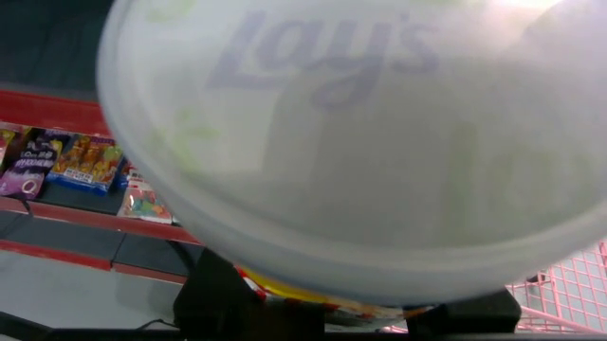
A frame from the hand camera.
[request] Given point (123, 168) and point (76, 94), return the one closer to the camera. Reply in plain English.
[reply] Pretty sure it's point (76, 94).
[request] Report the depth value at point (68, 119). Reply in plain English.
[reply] Around 0.330m.
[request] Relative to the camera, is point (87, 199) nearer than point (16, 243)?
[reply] yes
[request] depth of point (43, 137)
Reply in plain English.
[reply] Around 0.804m.
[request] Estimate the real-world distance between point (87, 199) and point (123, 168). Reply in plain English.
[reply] They're about 0.104m apart.
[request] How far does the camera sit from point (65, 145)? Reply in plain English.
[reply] Roughly 0.782m.
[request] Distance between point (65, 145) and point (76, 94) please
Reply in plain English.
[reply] Best guess: 0.589m.
